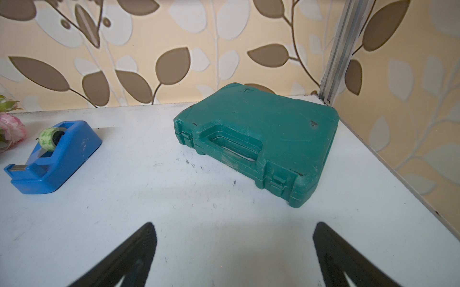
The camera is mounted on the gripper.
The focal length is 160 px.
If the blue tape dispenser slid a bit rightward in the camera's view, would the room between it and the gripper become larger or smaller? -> smaller
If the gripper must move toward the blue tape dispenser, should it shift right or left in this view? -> left
